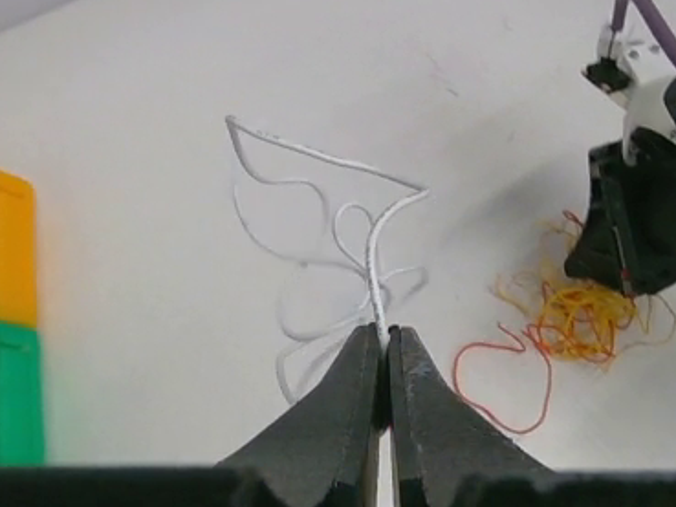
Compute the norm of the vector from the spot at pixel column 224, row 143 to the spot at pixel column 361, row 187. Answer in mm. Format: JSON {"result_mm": 121}
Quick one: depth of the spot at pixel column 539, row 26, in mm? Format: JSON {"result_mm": 677}
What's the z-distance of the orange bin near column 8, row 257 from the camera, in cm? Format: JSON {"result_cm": 50.9}
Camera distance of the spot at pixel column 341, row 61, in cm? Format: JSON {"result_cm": 65.1}
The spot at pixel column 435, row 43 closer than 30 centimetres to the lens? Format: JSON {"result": false}
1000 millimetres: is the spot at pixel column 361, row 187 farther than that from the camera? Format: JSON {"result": false}
